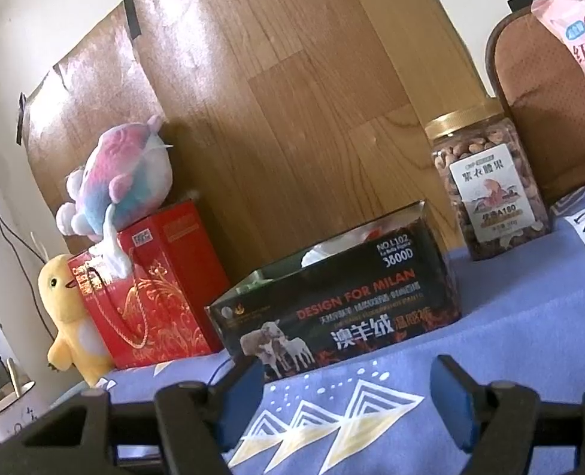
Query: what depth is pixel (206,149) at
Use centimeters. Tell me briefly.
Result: The camera sees pixel (206,149) at a depth of 61.7 centimeters.
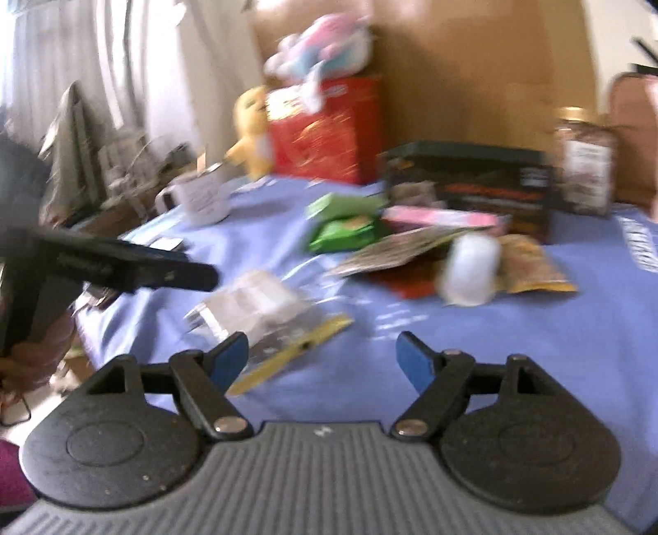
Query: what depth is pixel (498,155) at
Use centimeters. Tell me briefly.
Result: The camera sees pixel (498,155) at a depth of 33.4 centimeters.
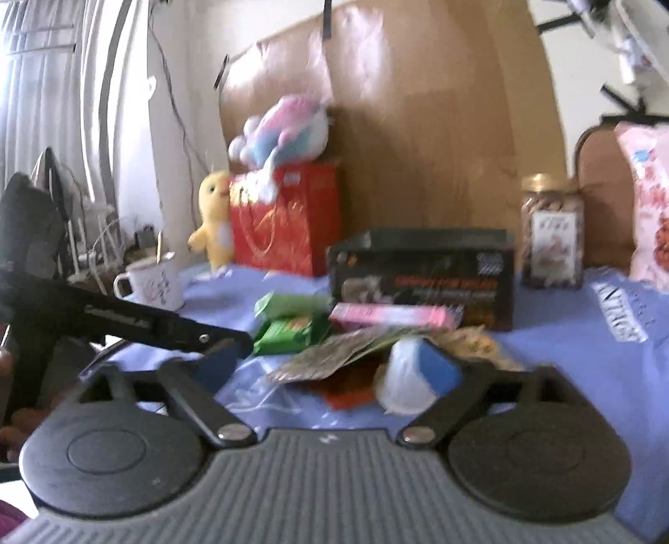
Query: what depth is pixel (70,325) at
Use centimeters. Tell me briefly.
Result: The camera sees pixel (70,325) at a depth of 10.5 centimeters.
